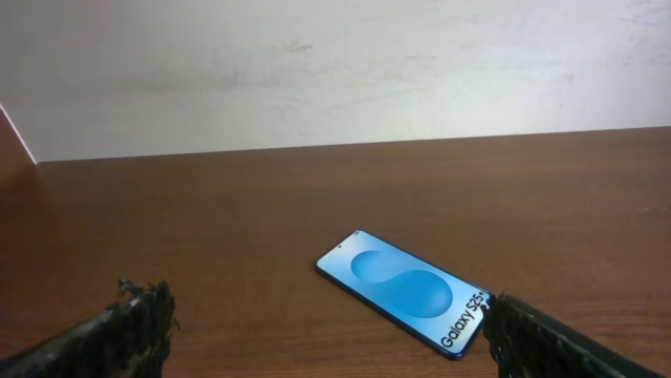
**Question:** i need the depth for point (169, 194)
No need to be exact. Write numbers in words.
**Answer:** five hundred two millimetres

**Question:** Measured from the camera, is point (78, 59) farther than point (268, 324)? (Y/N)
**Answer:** Y

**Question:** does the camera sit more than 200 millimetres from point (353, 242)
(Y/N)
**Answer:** Y

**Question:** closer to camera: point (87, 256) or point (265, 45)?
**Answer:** point (87, 256)

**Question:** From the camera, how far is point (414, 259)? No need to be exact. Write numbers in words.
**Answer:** three hundred forty-three millimetres

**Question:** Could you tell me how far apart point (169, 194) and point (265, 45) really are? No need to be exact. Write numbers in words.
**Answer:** two hundred seventy-four millimetres

